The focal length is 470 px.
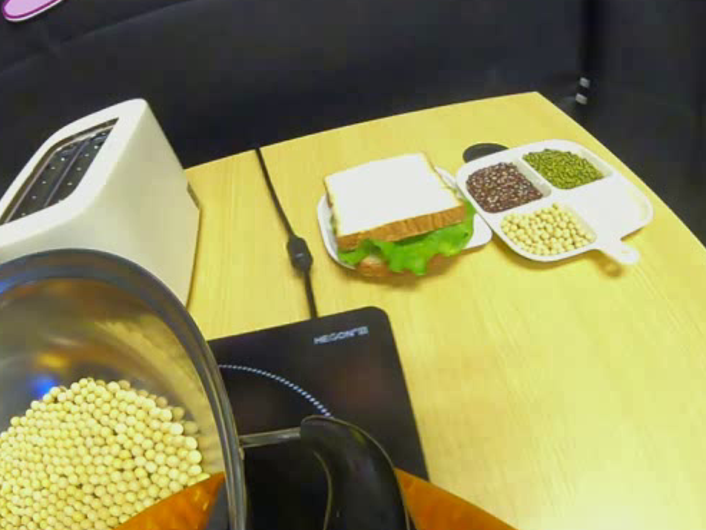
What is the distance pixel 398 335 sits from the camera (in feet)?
1.081

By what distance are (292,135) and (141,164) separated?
16.25 inches

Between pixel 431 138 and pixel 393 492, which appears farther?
pixel 431 138

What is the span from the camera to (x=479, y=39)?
0.675 meters

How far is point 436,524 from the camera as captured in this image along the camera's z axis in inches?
3.76

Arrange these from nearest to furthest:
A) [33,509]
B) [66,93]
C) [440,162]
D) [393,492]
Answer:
[393,492], [33,509], [440,162], [66,93]

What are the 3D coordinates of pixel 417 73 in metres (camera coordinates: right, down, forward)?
(0.113, -0.357, 0.704)

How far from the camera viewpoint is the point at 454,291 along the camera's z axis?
0.348m

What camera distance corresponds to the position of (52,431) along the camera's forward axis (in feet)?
0.597

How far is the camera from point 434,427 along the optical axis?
26.9 cm

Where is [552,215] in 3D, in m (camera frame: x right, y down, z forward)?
(0.168, -0.047, 0.364)

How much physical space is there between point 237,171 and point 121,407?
432 millimetres

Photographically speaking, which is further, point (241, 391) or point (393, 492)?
point (241, 391)

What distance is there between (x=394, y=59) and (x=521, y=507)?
2.293 feet

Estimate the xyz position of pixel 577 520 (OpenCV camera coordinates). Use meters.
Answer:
(0.132, 0.160, 0.200)

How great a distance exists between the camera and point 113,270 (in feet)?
0.536

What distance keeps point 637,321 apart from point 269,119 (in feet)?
2.030

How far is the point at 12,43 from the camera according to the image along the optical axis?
466mm

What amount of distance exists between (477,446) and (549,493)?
0.188 feet

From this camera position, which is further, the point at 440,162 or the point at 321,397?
the point at 440,162

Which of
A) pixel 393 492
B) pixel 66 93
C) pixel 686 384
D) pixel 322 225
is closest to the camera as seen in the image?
pixel 393 492

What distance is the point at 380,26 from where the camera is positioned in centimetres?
62.6

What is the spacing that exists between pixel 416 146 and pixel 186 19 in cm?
38.8
